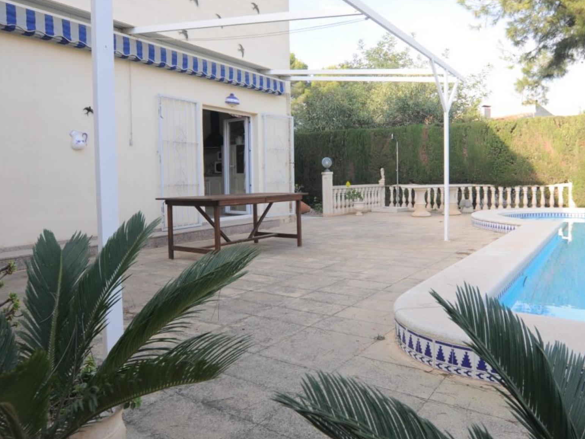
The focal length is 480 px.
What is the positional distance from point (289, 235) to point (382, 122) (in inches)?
447

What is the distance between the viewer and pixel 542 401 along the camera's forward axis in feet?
3.28

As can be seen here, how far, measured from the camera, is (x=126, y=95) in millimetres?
7087

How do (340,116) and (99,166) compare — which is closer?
(99,166)

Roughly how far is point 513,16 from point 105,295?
13.8 meters

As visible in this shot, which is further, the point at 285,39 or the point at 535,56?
the point at 535,56

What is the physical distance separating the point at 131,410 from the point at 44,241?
1.05m

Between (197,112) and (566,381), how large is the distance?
780cm

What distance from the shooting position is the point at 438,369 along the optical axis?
2.72 m

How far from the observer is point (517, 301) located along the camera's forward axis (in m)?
4.64

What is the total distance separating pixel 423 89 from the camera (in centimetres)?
1700

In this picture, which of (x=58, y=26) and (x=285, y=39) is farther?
(x=285, y=39)

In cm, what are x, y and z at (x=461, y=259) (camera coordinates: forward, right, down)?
(553, 202, 48)

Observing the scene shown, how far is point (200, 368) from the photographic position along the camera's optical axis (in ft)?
4.17

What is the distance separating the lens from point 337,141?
1476 centimetres

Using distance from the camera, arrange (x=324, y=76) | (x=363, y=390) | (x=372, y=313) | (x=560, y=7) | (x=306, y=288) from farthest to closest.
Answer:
1. (x=560, y=7)
2. (x=324, y=76)
3. (x=306, y=288)
4. (x=372, y=313)
5. (x=363, y=390)

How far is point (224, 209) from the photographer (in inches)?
423

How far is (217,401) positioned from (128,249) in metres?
1.11

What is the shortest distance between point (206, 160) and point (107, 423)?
10.6 metres

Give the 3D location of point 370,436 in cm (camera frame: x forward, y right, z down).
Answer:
(94, 16, 42)

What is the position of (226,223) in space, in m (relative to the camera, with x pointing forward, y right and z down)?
(8.90, -1.14, 0.06)

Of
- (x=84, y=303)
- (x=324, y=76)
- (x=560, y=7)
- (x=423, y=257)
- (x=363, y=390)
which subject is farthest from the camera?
(x=560, y=7)

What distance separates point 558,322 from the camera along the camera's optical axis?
2.78 m
